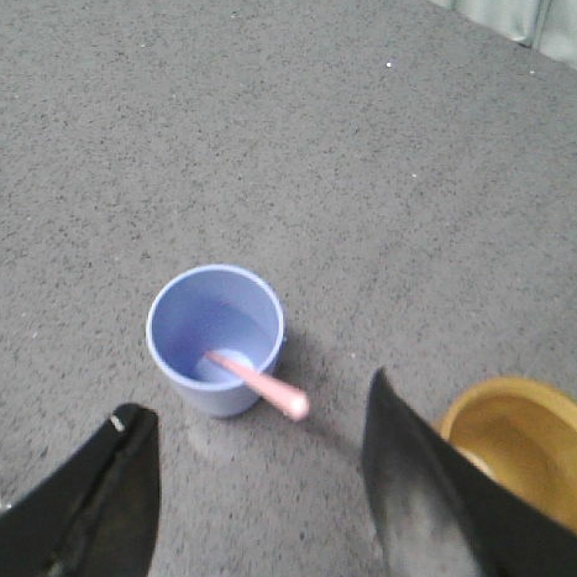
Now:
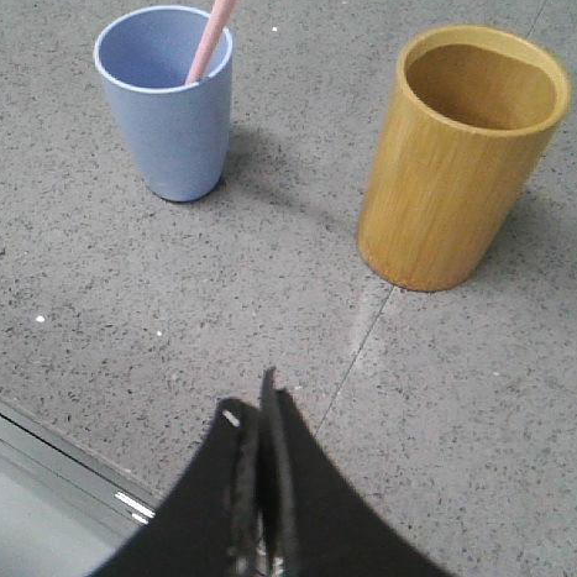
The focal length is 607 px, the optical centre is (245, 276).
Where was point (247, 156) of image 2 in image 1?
[291, 364]
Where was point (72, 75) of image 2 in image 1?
[132, 233]
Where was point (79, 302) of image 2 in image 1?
hidden
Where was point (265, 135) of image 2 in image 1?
[312, 339]
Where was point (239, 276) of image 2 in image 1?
[264, 516]
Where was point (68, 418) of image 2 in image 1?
out of view
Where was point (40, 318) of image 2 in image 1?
hidden
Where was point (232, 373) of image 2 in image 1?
out of view
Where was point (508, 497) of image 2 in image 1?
out of view
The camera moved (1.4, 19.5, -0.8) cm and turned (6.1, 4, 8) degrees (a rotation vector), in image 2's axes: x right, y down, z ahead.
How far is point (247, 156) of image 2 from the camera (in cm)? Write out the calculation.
Same point in image 1: (291, 364)
Lens distortion: small
Corrected for the turn = (291, 364) rotated by (-6.1, -4, -8) degrees = (266, 426)
Disparity in y = 426 - 156 = 270 px
Pixels from centre = 426 - 276 = 150 px
Depth = (focal length * move down - pixels from centre * move ahead) / disparity = (607 * 19.5 - 150 * (-0.8)) / 270 = (11836.5 - (-120)) / 270 = 11956.5 / 270 = 44.3 cm
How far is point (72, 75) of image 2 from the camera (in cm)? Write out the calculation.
Same point in image 1: (132, 233)
Lens distortion: small
Corrected for the turn = (132, 233) rotated by (-6.1, -4, -8) degrees = (87, 317)
Disparity in y = 317 - 75 = 242 px
Pixels from centre = 317 - 276 = 41 px
Depth = (focal length * move down - pixels from centre * move ahead) / disparity = (607 * 19.5 - 41 * (-0.8)) / 242 = (11836.5 - (-32.8)) / 242 = 11869.3 / 242 = 49.0 cm
